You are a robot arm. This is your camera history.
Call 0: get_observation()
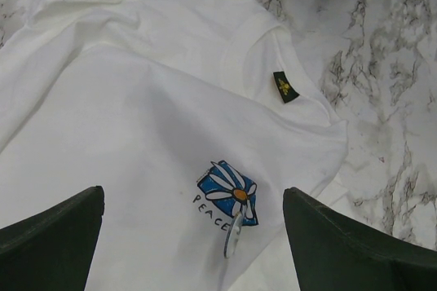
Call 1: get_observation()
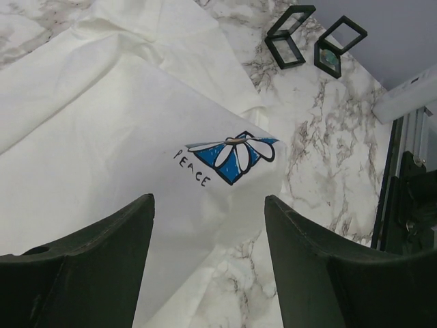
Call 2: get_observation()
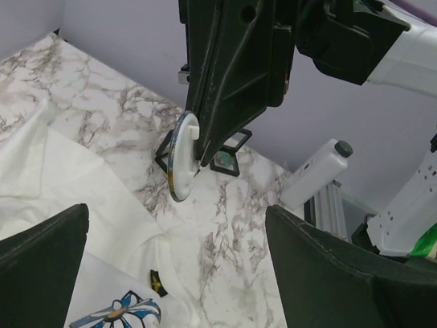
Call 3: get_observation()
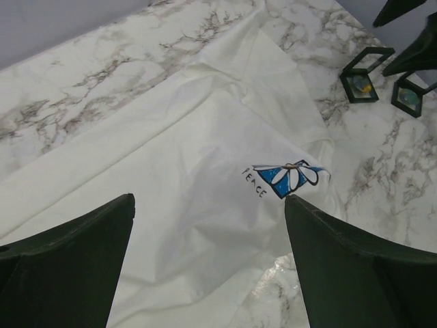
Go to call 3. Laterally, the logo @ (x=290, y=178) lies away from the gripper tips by 77 millimetres to the right.
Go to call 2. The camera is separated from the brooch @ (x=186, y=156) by 148 millimetres.
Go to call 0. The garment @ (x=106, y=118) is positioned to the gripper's left.
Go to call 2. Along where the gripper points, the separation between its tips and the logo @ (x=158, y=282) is 88 millimetres.
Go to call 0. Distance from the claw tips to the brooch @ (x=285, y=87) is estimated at 279 millimetres.
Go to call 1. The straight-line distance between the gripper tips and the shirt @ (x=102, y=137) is 216 millimetres.
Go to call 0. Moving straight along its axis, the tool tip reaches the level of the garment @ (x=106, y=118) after 165 millimetres.
